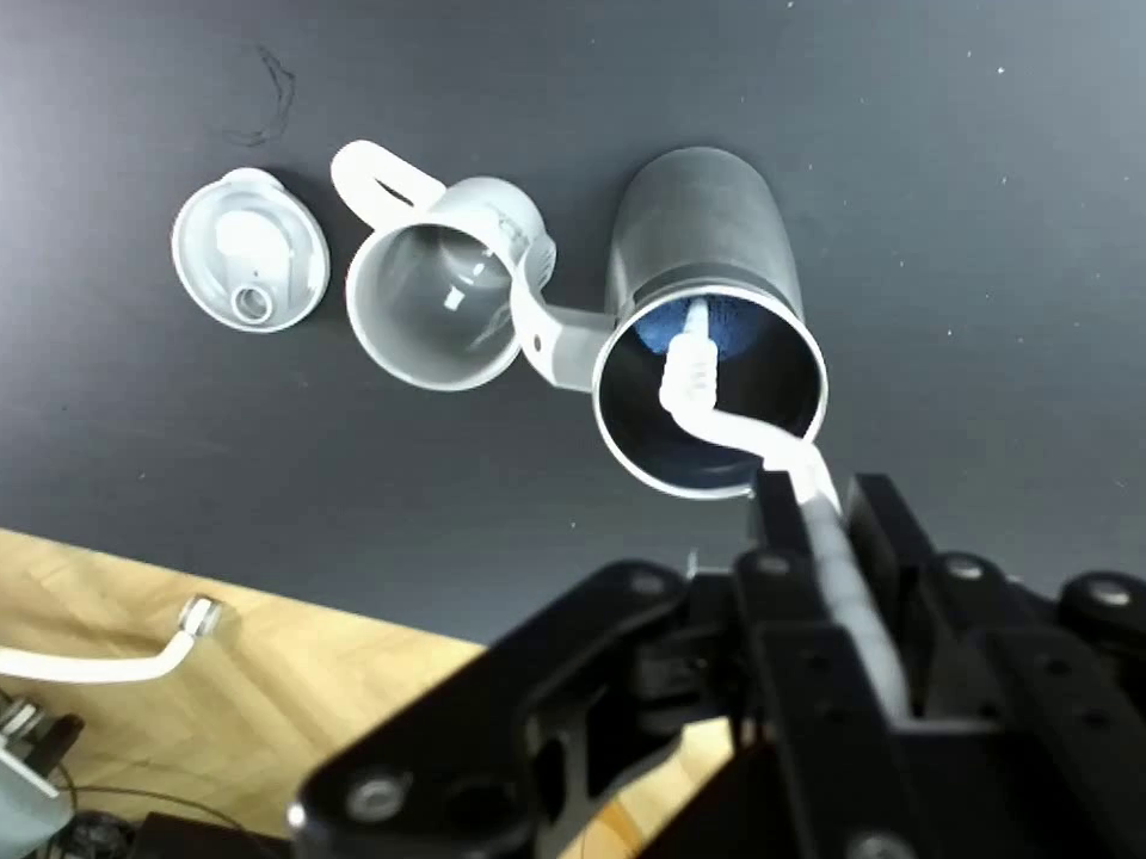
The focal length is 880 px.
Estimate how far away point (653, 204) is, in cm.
41.7
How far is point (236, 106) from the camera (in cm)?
48.8
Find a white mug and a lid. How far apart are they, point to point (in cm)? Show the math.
White mug: at (441, 266), depth ≈ 48.3 cm
Lid: at (250, 246), depth ≈ 51.1 cm
Gap in the image plane ≈ 12.0 cm
Depth gap = 51.1 - 48.3 = 2.8 cm
Distance = √(gap in the image plane² + depth gap²) = √(12.0² + 2.8²) = 12.3 cm
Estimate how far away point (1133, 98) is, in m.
0.48
